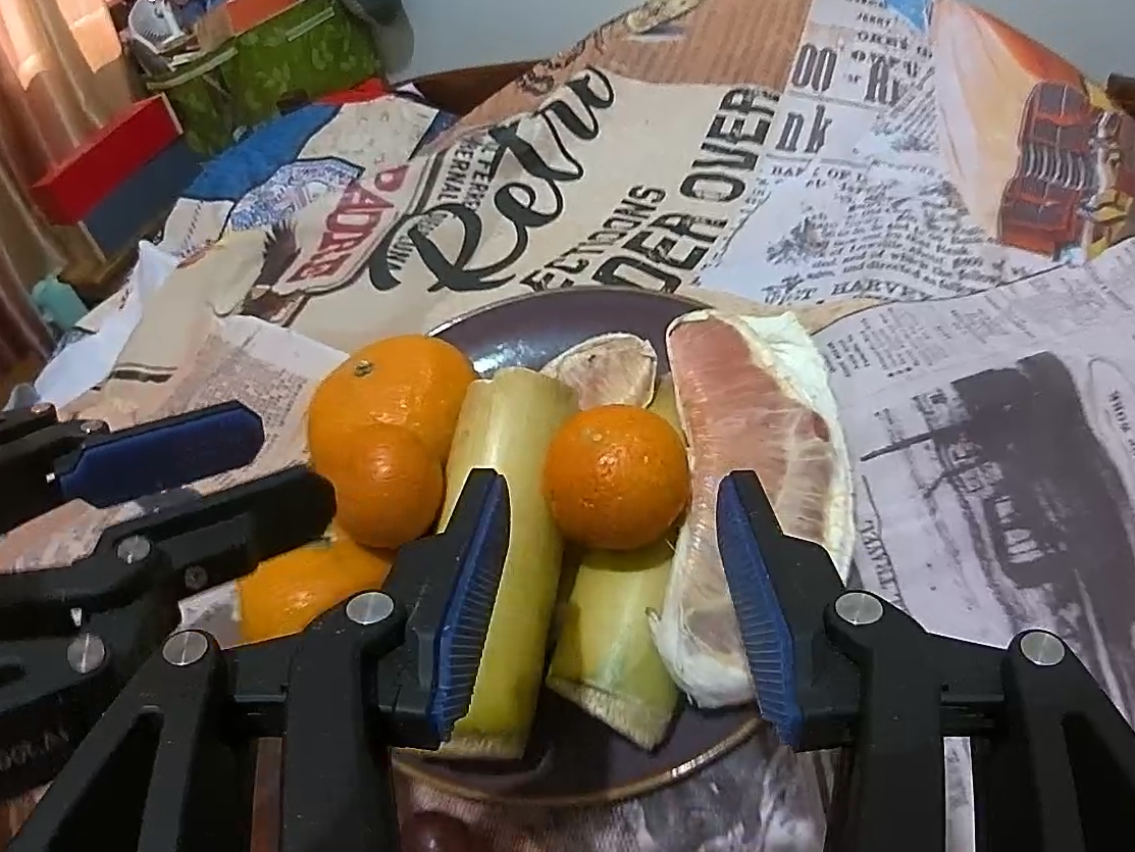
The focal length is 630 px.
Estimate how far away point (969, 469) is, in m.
0.183
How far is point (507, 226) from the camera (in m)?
0.379
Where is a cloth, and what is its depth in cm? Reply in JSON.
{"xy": [832, 150], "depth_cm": 38.6}
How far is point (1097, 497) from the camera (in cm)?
16.6
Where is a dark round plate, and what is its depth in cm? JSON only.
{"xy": [577, 763], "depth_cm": 14.0}
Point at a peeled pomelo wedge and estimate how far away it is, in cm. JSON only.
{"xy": [754, 385], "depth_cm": 17.8}
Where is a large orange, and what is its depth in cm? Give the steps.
Pixel: (617, 468)
Edge pixels: (543, 477), (688, 477)
Apparent size = 688 - 543 = 145 px
True size ≈ 3.7 cm
Distance = focal length × true size / apparent size = 630 × 3.7 / 145 = 16.1 cm
